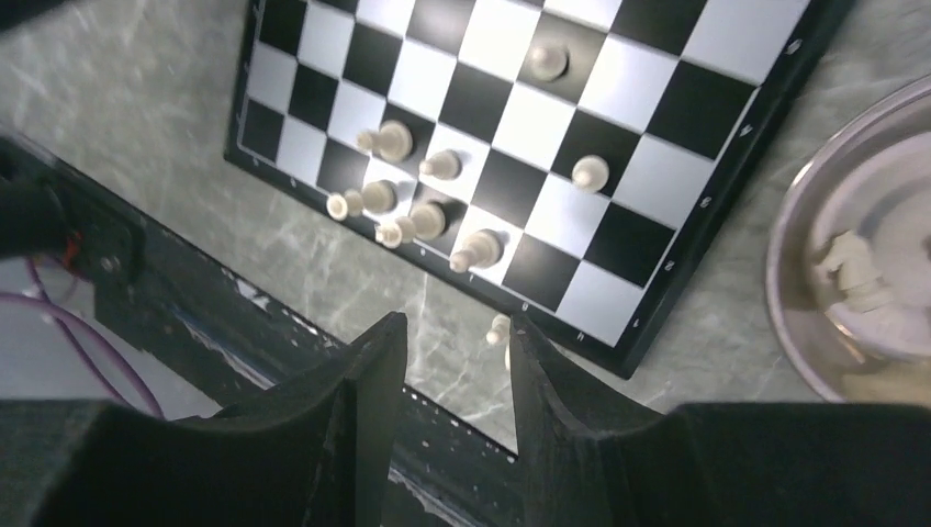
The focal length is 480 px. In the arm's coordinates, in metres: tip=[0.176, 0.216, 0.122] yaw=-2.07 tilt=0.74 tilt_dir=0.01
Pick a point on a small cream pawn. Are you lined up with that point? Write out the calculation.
Small cream pawn: at (480, 251)
Going straight down, the gripper lands at: (544, 255)
Error right in the picture ≈ -0.028 m
Error up in the picture ≈ 0.002 m
Picture right, in the arm's axes = (cos(yaw), sin(yaw)) = (cos(-2.07), sin(-2.07)) = (-0.479, -0.878)
Picture up, in the arm's axes = (-sin(yaw), cos(yaw)) = (0.878, -0.479)
Move = error right × picture right + error up × picture up = -0.028 × (-0.479, -0.878) + 0.002 × (0.878, -0.479) = (0.015, 0.024) m
Target = tip + move = (0.176, 0.216) + (0.015, 0.024) = (0.191, 0.240) m
Length of the move = √(0.015² + 0.024²) = 0.028 m
Lined up (within 0.02 m)? 0.028 ≥ 0.02, so no
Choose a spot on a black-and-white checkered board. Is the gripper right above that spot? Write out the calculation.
Black-and-white checkered board: at (654, 104)
Going straight down, the gripper lands at: (544, 255)
Error right in the picture ≈ 0.046 m
Error up in the picture ≈ 0.070 m
Picture right, in the arm's axes = (cos(yaw), sin(yaw)) = (cos(-2.07), sin(-2.07)) = (-0.479, -0.878)
Picture up, in the arm's axes = (-sin(yaw), cos(yaw)) = (0.878, -0.479)
Move = error right × picture right + error up × picture up = 0.046 × (-0.479, -0.878) + 0.070 × (0.878, -0.479) = (0.039, -0.074) m
Target = tip + move = (0.176, 0.216) + (0.039, -0.074) = (0.215, 0.142) m
Length of the move = √(0.039² + (-0.074)²) = 0.084 m
Lined up (within 0.02 m)? 0.084 ≥ 0.02, so no
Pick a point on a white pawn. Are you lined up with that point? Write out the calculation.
White pawn: at (389, 142)
Going straight down, the gripper lands at: (544, 255)
Error right in the picture ≈ -0.078 m
Error up in the picture ≈ 0.055 m
Picture right, in the arm's axes = (cos(yaw), sin(yaw)) = (cos(-2.07), sin(-2.07)) = (-0.479, -0.878)
Picture up, in the arm's axes = (-sin(yaw), cos(yaw)) = (0.878, -0.479)
Move = error right × picture right + error up × picture up = -0.078 × (-0.479, -0.878) + 0.055 × (0.878, -0.479) = (0.086, 0.042) m
Target = tip + move = (0.176, 0.216) + (0.086, 0.042) = (0.262, 0.258) m
Length of the move = √(0.086² + 0.042²) = 0.096 m
Lined up (within 0.02 m)? 0.096 ≥ 0.02, so no
